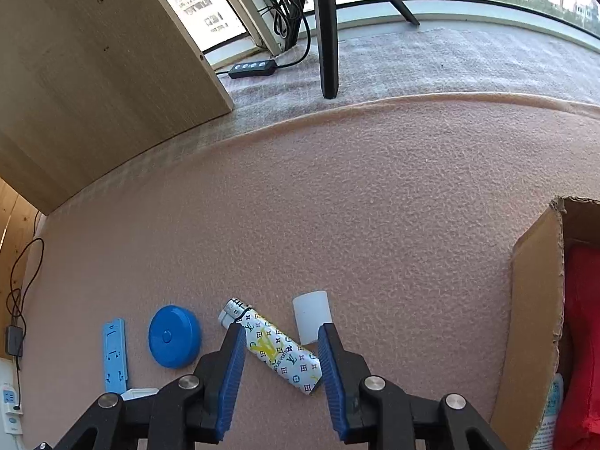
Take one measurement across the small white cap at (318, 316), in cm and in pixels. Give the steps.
Physical size ≈ 2.2 cm
Edges: (295, 321), (331, 314)
Size in pixels = √((331 - 295)² + (321 - 314)²) = 37 px
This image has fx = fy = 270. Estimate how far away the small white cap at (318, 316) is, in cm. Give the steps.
Depth = focal length × physical size / size in pixels = 270 × 2.2 / 37 = 16.1 cm
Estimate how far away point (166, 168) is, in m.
0.28
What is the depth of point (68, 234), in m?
0.37
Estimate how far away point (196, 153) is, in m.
0.27
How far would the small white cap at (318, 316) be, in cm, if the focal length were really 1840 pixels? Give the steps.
Depth = focal length × physical size / size in pixels = 1840 × 2.2 / 37 = 109.4 cm
